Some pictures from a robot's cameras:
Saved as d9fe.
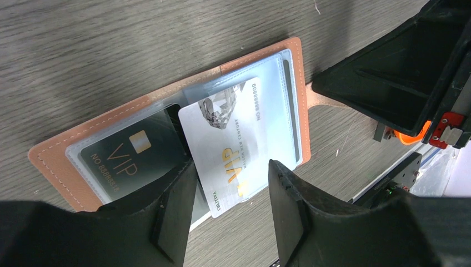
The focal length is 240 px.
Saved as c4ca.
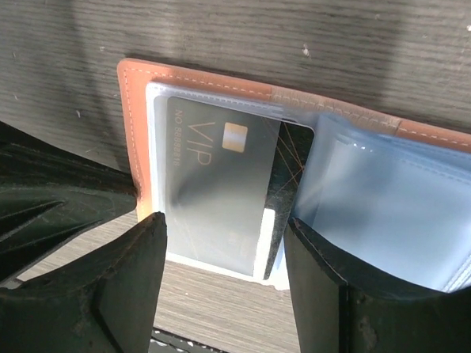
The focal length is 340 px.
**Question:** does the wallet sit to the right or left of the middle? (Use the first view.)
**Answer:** left

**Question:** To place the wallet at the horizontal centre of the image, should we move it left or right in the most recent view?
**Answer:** left

